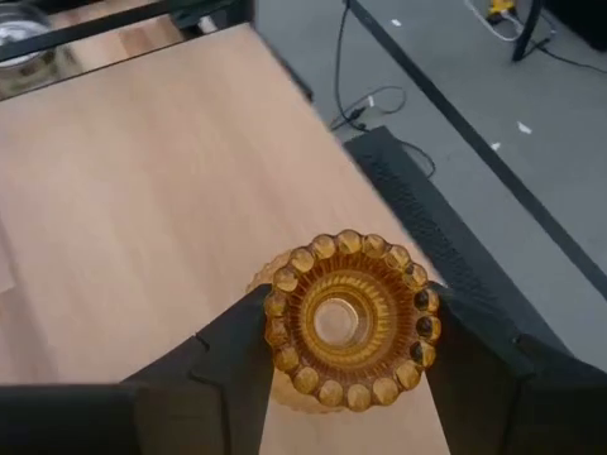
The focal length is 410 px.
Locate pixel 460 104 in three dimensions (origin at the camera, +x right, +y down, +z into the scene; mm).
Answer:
(631, -493, 1630)

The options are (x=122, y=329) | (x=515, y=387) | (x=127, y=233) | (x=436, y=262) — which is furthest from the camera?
(x=436, y=262)

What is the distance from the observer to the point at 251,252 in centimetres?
23.2

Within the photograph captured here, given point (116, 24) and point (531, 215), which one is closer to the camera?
point (116, 24)

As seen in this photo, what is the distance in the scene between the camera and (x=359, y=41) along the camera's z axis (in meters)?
1.735

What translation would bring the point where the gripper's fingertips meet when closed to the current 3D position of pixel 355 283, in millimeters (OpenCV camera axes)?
(1, -6, -12)

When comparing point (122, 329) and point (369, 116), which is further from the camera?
point (369, 116)

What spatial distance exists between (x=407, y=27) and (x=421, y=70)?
0.840 ft

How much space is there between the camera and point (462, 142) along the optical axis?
154.9 centimetres

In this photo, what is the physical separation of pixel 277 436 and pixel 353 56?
1.715m

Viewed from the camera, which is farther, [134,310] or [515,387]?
[134,310]

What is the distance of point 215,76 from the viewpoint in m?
0.281

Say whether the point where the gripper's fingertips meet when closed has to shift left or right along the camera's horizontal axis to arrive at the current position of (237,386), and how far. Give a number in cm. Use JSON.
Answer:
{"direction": "left", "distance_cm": 2.3}

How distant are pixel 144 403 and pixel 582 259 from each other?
5.437 feet

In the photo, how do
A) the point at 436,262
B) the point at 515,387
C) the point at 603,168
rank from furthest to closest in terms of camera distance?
the point at 603,168 > the point at 436,262 > the point at 515,387

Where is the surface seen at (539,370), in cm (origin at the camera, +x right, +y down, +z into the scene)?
(3.6, 2.2, 6.2)

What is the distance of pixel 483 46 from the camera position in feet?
5.877

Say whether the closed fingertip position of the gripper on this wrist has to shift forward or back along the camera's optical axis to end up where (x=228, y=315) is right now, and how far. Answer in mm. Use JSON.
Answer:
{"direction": "back", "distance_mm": 27}

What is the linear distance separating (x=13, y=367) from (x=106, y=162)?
204mm

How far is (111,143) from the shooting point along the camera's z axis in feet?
0.823

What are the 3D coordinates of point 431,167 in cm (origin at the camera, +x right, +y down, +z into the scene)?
(46.9, -21.9, 148.8)

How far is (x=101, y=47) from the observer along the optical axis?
1.551 feet

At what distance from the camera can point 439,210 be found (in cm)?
62.3

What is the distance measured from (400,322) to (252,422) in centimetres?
3.8

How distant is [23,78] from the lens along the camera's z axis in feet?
1.162

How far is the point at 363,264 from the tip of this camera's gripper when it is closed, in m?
0.017

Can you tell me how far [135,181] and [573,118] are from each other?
1907mm
